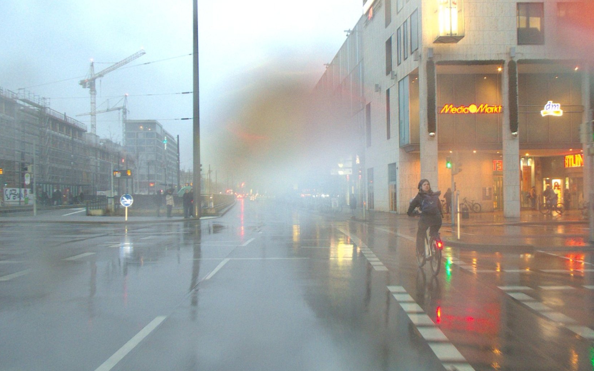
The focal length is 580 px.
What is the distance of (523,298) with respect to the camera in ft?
27.1

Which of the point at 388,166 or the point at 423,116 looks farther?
the point at 388,166

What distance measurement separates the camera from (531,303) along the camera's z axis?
7966 mm

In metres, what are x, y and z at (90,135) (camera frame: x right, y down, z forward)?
(-10.25, -2.34, 28.96)

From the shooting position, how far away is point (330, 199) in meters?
47.4

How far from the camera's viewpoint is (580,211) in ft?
105

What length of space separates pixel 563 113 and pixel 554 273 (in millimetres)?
32824

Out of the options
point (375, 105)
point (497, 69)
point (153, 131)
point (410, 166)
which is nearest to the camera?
point (153, 131)

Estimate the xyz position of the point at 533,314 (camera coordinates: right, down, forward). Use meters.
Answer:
(2.99, 1.55, 7.32)

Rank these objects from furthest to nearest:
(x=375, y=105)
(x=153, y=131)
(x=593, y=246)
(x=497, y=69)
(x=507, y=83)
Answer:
(x=375, y=105) → (x=497, y=69) → (x=507, y=83) → (x=153, y=131) → (x=593, y=246)

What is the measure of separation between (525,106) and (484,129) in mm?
3192

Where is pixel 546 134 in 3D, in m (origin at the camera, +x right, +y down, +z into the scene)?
(16.96, -3.27, 39.35)

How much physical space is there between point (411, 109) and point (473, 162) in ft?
21.8

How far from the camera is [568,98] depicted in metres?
39.3

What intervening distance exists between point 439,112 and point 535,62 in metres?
6.81

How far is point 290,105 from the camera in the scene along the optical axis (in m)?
47.1

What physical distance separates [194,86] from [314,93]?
1361 centimetres

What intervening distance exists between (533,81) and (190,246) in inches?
987

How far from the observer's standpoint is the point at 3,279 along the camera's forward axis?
1010 centimetres

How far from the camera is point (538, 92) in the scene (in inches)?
1553

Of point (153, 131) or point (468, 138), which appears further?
point (468, 138)

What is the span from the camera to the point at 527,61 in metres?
35.8

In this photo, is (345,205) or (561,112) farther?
(345,205)
